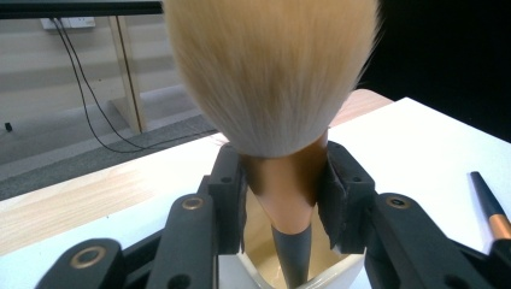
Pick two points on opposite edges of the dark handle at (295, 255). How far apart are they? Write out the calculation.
Real span ~ 1.3 cm
Edges: (279, 257), (309, 255)
Span in pixels = sqrt((309 - 279)**2 + (257 - 255)**2) = 30 px
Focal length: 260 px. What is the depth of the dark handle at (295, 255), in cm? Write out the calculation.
Distance = focal length * real span / span in pixels = 260 * 1.3 / 30 = 11.3 cm
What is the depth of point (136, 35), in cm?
118.9
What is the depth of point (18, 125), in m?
1.377
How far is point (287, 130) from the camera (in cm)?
6.5
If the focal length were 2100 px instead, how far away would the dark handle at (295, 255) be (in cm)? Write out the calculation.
Distance = focal length * real span / span in pixels = 2100 * 1.3 / 30 = 91.0 cm
